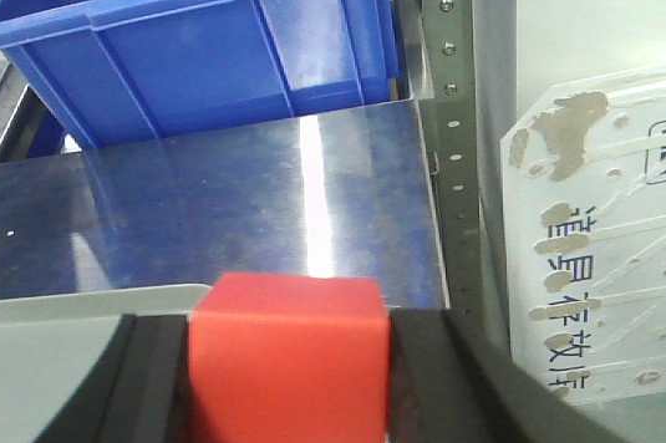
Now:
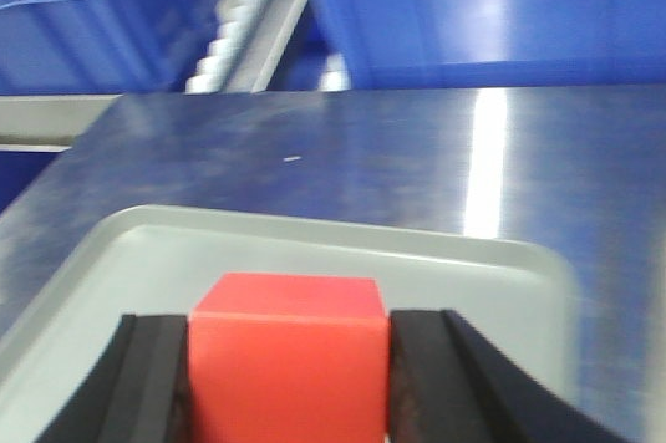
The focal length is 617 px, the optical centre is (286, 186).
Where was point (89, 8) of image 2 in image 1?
out of view
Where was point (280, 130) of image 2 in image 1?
[3, 204]
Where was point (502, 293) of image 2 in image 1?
hidden
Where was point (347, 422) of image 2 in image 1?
moved
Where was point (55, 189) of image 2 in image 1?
out of view
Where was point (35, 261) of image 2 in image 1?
out of view
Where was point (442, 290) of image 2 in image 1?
hidden
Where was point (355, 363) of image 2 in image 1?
moved
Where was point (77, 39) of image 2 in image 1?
out of view
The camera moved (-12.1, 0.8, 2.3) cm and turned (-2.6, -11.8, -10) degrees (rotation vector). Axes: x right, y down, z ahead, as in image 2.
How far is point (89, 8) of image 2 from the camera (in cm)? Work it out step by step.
Same point in image 1: out of view, so can't triangulate
Estimated depth: about 62.8 cm
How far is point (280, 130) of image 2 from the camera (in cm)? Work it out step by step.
Same point in image 1: (3, 204)
Lens distortion: small
Without the rotation = (3, 204) rotated by (2.6, 11.8, 10) degrees = (148, 140)
Disparity in x = 148 - 280 = -132 px
Pixels from centre = 148 - 286 = -138 px
Depth = (focal length * move right - pixels from centre * move ahead) / disparity = (617 * (-12.1) - (-138) * 2.3) / (-132) = (-7465.7 - (-317.4)) / (-132) = -7148.3 / (-132) = 54.2 cm
